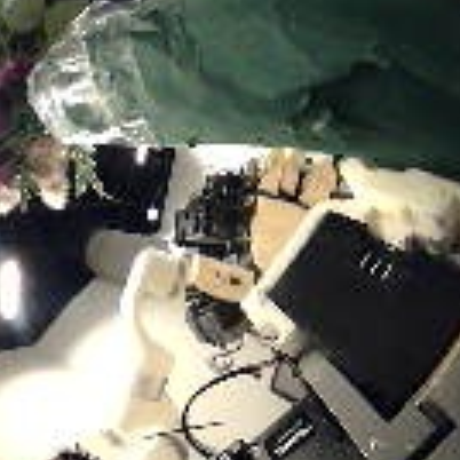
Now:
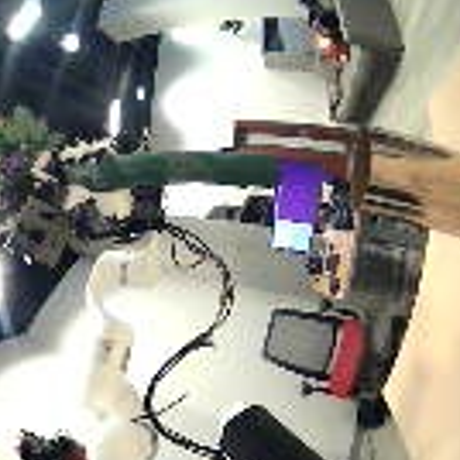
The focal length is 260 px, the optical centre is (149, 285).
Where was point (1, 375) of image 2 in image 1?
[7, 383]
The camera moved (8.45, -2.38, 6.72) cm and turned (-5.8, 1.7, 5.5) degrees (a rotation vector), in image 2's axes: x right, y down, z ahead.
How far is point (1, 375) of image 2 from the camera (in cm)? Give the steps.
Same point in image 1: (7, 383)
Lens distortion: too large to triangulate
Depth by eye ~ 223.8 cm
